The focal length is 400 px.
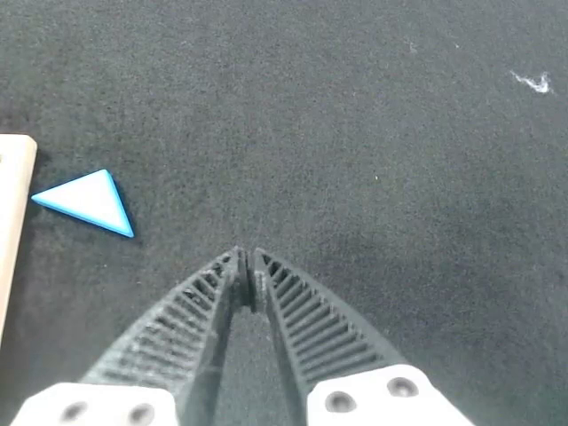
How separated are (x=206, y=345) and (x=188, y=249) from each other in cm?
9.4

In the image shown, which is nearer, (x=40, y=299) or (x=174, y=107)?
(x=40, y=299)

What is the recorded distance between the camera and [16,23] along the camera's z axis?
0.219m

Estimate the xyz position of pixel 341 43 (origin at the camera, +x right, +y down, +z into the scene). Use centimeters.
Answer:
(3.5, -9.2, 22.8)

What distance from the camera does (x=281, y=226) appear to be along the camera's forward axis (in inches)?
7.49

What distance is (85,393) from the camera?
7.9cm

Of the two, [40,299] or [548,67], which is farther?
[548,67]

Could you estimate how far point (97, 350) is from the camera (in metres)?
0.168

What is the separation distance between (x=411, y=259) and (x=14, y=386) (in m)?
0.177

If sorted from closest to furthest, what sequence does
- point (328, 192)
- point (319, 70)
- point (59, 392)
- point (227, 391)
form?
point (59, 392) < point (227, 391) < point (328, 192) < point (319, 70)

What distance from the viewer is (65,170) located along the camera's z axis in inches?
7.57

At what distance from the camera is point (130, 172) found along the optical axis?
0.637ft

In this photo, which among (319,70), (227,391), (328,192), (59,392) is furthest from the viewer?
(319,70)

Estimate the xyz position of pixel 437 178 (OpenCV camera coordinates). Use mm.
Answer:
(80, -14, 204)

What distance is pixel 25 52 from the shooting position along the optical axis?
0.213 metres

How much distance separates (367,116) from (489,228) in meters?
0.082

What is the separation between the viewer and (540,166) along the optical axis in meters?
0.210

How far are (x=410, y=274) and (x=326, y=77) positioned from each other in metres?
0.113

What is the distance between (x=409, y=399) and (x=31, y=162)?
189mm

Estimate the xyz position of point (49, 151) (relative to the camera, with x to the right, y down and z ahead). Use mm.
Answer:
(-110, -27, 195)

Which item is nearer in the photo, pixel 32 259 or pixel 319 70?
pixel 32 259

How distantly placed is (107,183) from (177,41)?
0.091 m

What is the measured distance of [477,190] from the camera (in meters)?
0.203
